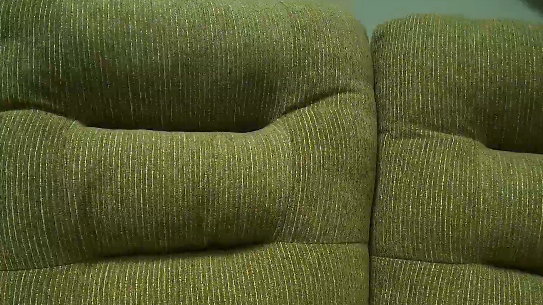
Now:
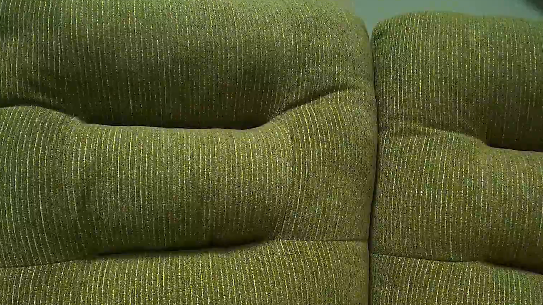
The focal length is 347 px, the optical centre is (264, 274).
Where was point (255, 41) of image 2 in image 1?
[255, 44]
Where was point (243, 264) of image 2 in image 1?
[243, 267]
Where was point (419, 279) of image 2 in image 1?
[419, 281]
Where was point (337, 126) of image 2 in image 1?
[337, 129]
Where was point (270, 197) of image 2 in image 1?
[271, 200]
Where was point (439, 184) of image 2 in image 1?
[439, 187]
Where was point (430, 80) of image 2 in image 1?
[429, 82]
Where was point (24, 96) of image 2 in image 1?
[25, 100]
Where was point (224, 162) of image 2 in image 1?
[224, 165]
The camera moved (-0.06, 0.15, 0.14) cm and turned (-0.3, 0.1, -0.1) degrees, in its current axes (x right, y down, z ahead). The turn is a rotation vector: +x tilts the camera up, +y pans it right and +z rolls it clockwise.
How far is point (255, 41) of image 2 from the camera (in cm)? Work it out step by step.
Match in image 1: (255, 44)
Lens distortion: too large to triangulate
Estimated depth ≈ 51.4 cm
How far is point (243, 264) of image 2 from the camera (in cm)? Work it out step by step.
Match in image 1: (243, 267)
Lens distortion: small
Corrected for the turn = (243, 267) rotated by (0.3, -0.1, 0.1) degrees = (242, 265)
Disparity in x = 242 − 243 = -1 px, too small to triangulate
Estimated depth ≈ 52.6 cm
